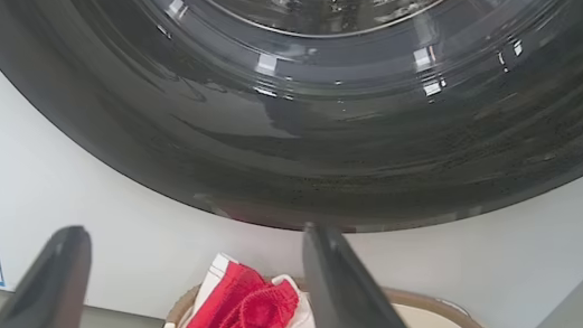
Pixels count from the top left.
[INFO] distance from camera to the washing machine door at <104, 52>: 32 cm.
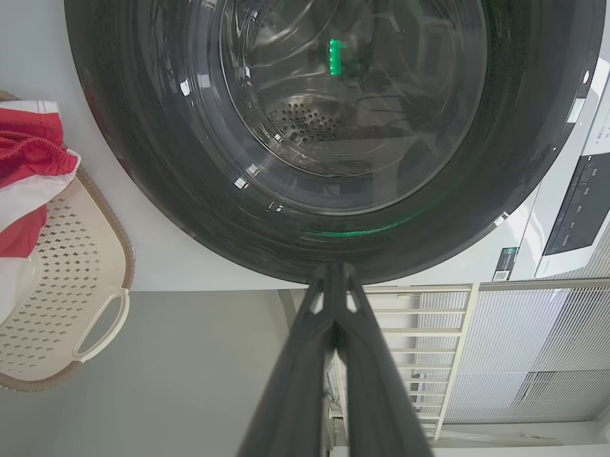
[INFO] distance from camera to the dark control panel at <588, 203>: 36 cm.
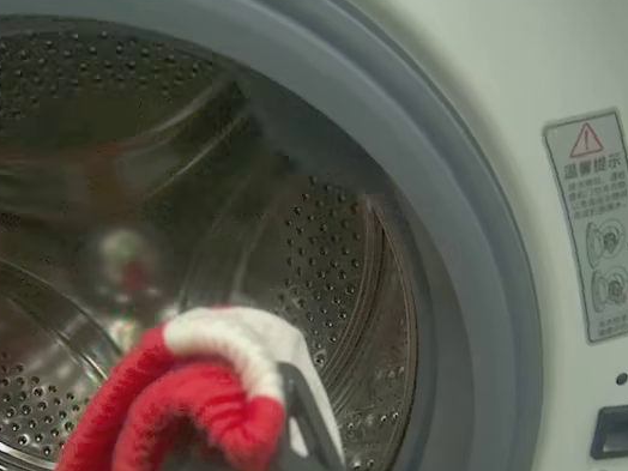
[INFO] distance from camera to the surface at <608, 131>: 18 cm.
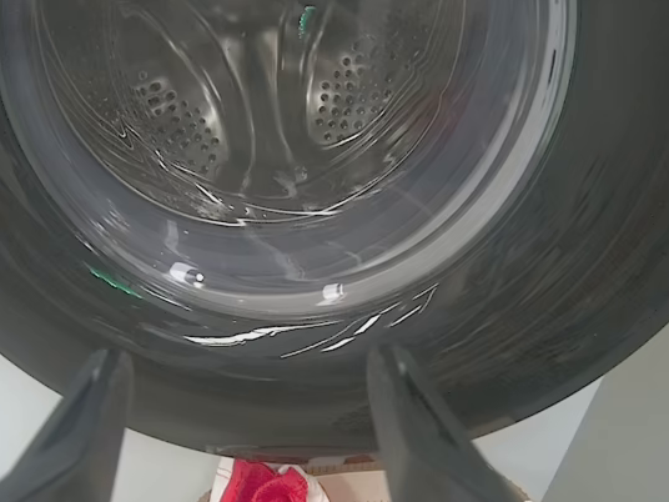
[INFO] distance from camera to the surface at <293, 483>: 42 cm.
